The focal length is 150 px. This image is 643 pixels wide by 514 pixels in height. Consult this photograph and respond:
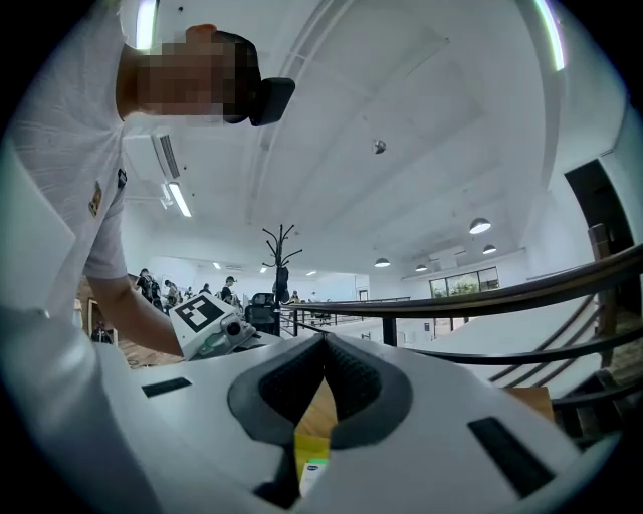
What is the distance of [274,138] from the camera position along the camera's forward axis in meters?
2.057

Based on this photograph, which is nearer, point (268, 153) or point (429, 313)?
point (429, 313)

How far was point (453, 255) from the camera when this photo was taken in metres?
5.166

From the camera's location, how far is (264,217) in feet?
14.916

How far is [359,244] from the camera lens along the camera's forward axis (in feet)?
20.579

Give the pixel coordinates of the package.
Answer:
[311,472]

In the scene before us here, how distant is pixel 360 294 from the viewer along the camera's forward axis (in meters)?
6.372

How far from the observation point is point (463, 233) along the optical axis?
477.9 cm

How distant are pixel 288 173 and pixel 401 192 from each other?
2.915m

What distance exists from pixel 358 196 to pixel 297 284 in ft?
12.400

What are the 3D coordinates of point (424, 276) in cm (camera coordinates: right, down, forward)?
(489.6, 91.7, 657.1)

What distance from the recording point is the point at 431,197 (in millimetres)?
3600

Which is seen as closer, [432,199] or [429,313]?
[429,313]

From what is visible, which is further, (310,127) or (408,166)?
(408,166)

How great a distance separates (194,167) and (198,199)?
1.119 m

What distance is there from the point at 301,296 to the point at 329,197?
3.729m

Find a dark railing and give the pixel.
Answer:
(502, 297)

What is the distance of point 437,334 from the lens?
659.9cm

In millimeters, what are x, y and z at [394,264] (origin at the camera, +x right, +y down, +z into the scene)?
(3388, 326, 6903)
